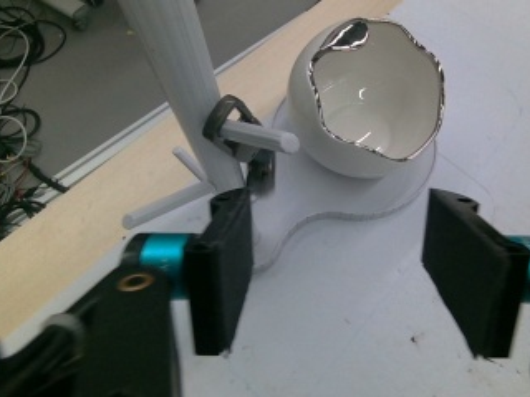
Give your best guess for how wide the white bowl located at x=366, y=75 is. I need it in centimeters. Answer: My estimate is 13.7 cm.
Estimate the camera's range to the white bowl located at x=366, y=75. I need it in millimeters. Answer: 336 mm or so.
